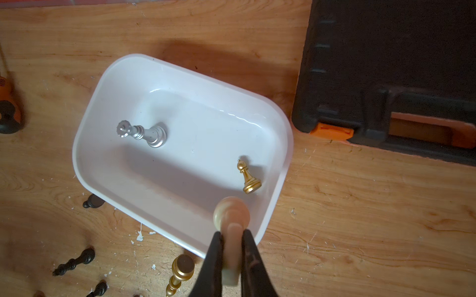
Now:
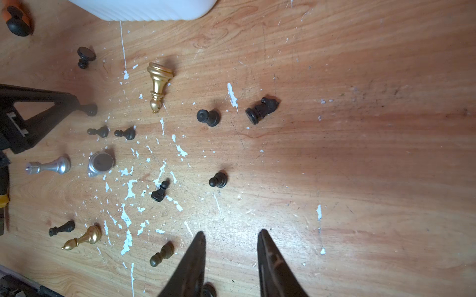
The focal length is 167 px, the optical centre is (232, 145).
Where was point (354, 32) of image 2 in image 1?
out of view
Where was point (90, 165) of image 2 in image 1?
out of view
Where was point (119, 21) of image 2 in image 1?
[141, 178]
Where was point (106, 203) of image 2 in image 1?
out of view
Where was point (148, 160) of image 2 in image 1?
out of view
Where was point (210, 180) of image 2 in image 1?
out of view
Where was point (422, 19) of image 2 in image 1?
out of view
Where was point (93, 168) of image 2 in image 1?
out of view
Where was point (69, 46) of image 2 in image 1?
[71, 170]
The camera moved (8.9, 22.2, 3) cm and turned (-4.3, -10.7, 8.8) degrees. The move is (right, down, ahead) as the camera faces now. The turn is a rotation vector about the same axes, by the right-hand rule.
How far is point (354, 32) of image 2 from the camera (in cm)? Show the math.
Same point in image 1: out of view, so can't triangulate
Depth: about 14.7 cm
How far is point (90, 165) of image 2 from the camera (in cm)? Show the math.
Same point in image 1: out of view, so can't triangulate
Depth: about 23.1 cm
